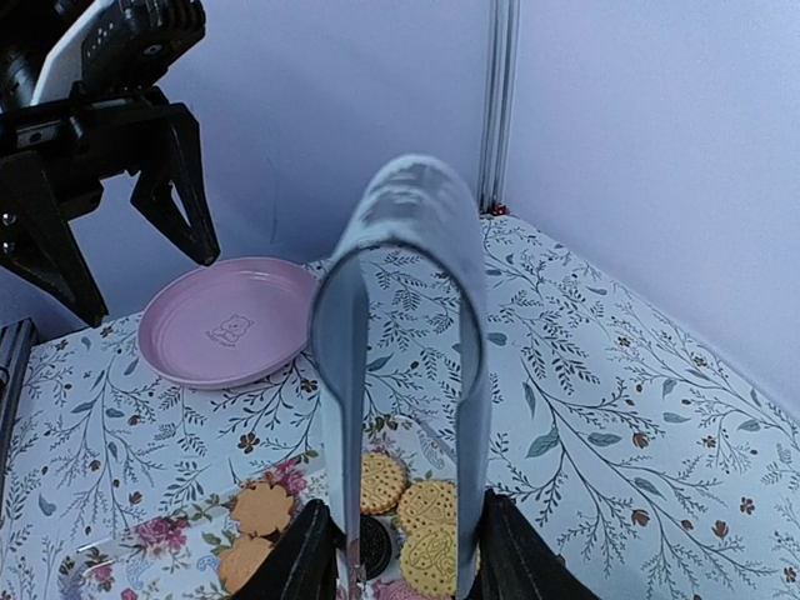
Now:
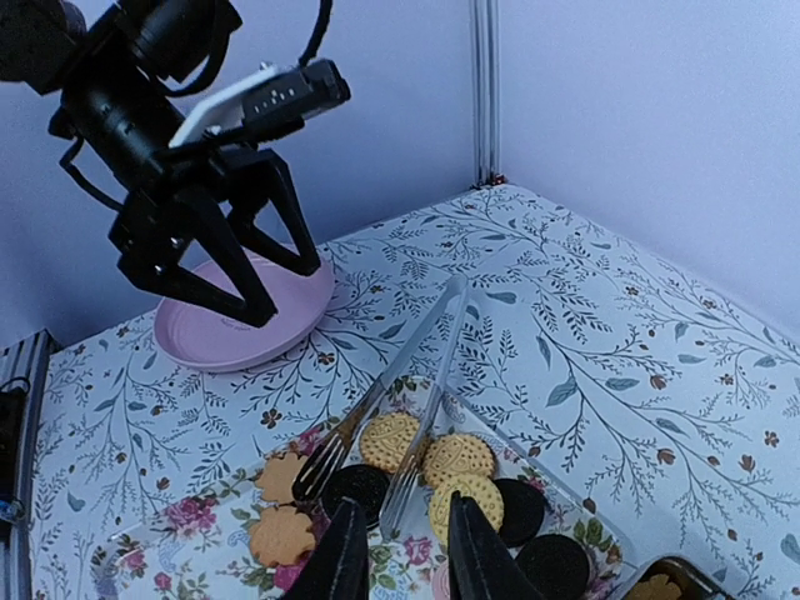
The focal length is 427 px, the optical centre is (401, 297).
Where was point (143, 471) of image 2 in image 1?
[116, 483]
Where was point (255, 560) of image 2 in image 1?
[222, 587]
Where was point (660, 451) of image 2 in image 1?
[635, 512]
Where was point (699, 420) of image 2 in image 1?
[677, 482]
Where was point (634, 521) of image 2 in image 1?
[602, 581]
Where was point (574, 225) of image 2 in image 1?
[572, 266]
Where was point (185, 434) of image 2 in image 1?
[161, 449]
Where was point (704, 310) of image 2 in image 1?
[694, 367]
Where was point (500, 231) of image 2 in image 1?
[497, 266]
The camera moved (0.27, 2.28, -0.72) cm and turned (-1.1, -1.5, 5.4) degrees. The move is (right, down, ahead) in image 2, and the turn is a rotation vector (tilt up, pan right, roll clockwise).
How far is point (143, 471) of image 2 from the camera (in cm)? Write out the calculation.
Same point in image 1: (116, 483)
Lens distortion: too large to triangulate
Estimated depth: about 28.1 cm
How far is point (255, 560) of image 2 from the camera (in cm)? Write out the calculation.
Same point in image 1: (222, 587)
Lens distortion: too large to triangulate
Estimated depth: about 22.3 cm
